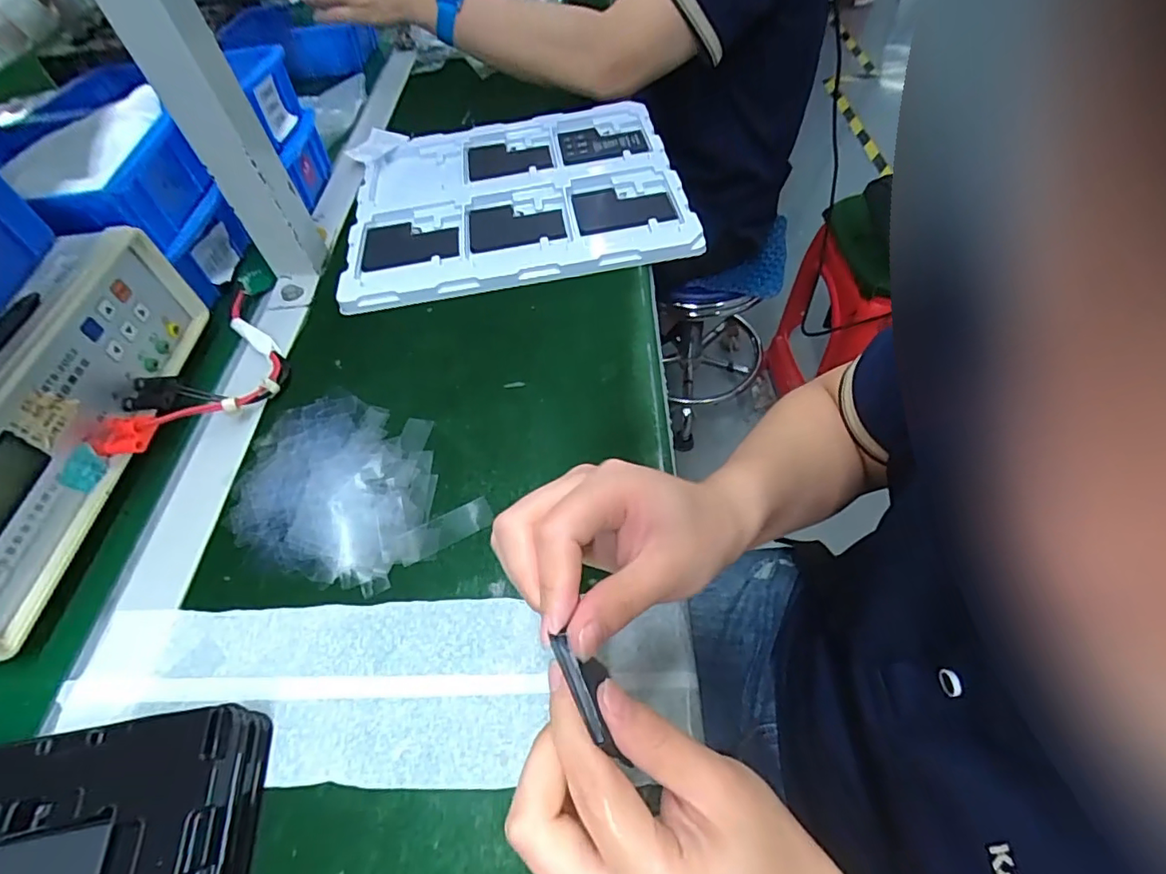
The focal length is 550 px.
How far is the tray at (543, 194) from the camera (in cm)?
55.2
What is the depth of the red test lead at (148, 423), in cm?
42.9
